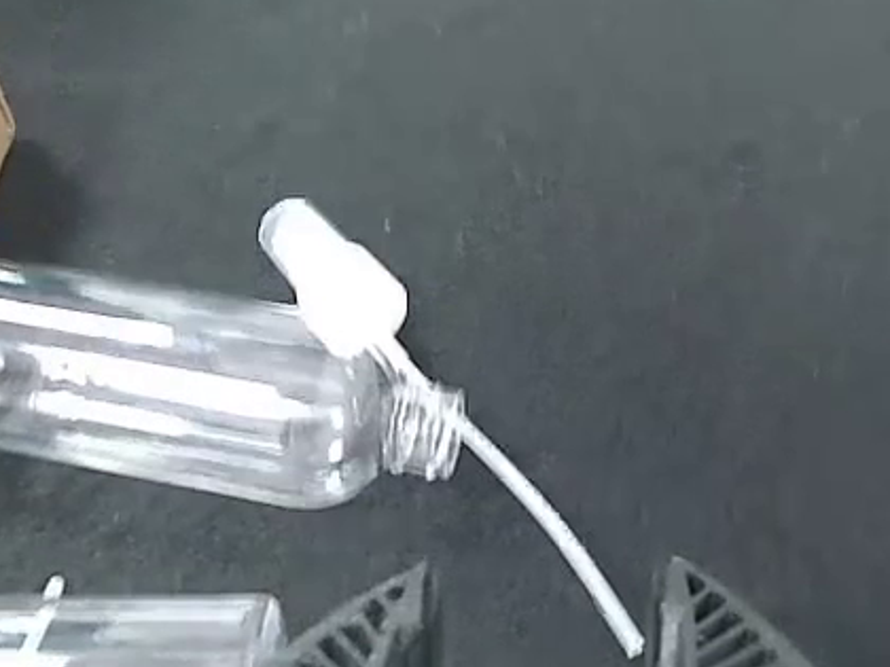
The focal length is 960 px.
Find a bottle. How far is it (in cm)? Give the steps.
Position in the image: (151, 382)
Edge pixels: (173, 483), (210, 296)
Span in the image = √((210 − 173)² + (483 − 296)²) = 191 px
Physical span ≈ 4.3 cm
Distance = focal length × physical span ÷ span in the image = 960 × 4.3 ÷ 191 = 21.6 cm
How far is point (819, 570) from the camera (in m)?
0.21
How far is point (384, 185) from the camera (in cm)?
27.7
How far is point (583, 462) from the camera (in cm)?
22.5
